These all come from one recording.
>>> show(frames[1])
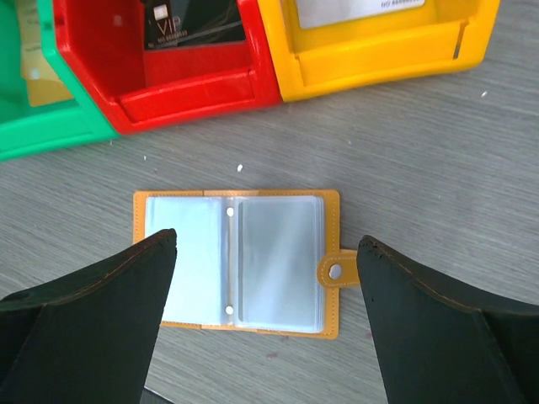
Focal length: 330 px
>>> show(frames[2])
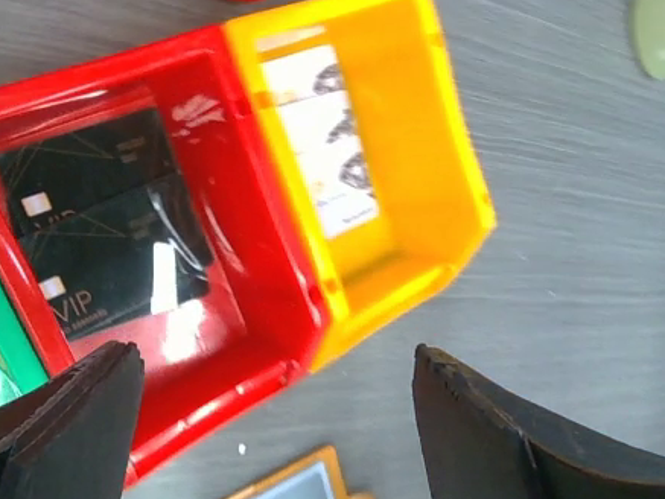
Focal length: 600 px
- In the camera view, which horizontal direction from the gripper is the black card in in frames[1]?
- left
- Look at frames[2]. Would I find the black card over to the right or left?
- left
